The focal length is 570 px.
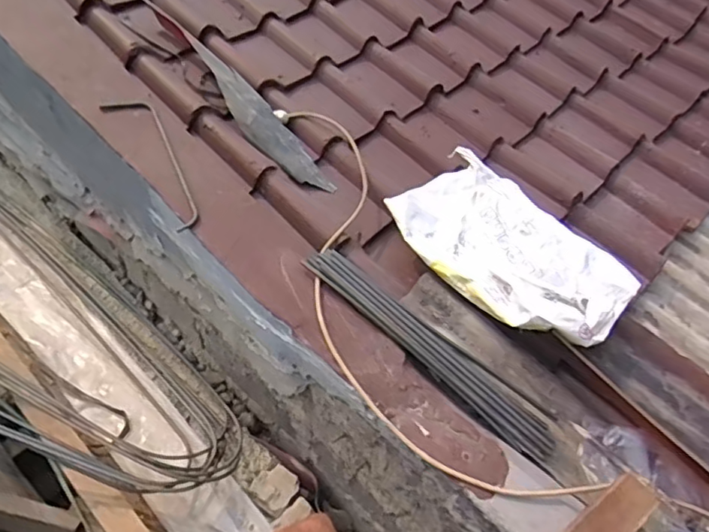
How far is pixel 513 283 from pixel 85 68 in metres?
0.99

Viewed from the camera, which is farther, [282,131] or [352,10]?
[352,10]

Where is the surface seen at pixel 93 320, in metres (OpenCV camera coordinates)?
(-0.718, 0.150, 1.571)

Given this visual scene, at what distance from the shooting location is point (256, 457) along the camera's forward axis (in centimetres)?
134.4

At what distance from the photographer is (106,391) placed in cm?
143.8

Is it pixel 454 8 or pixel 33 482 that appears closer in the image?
pixel 33 482

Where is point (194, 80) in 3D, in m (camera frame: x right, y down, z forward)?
(-0.386, -0.447, 1.379)

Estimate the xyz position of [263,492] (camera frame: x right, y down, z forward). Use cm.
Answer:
(-20.1, 49.8, 125.6)

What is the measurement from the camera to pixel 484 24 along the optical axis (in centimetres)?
178.1

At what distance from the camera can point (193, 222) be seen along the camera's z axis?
1.05 meters

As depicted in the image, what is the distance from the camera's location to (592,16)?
76.35 inches

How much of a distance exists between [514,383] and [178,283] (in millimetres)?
764

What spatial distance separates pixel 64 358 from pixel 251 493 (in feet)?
2.10

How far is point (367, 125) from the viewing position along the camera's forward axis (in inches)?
55.20

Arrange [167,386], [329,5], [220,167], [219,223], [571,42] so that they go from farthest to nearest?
[571,42], [329,5], [167,386], [220,167], [219,223]

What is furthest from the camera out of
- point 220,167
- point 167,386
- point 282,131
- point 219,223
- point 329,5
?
point 329,5

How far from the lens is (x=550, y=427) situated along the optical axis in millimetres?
991

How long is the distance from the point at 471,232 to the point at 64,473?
3.253 feet

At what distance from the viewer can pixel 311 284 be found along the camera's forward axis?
3.362ft

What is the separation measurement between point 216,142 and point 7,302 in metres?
0.83

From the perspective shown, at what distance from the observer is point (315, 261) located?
1043 mm

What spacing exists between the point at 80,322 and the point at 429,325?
3.401 feet

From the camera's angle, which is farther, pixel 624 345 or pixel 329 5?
pixel 329 5
